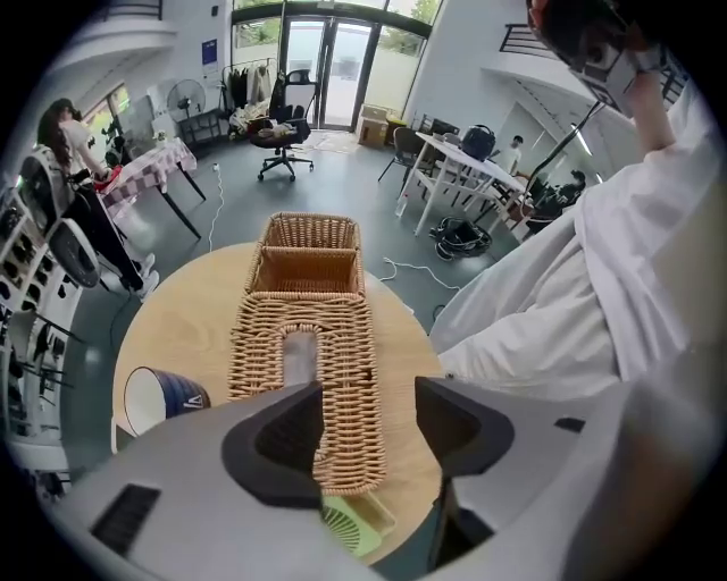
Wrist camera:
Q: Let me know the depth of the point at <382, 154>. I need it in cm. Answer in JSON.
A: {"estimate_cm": 236}
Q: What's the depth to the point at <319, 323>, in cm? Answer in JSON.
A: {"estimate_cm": 15}
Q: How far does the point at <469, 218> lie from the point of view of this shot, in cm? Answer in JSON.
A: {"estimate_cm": 187}
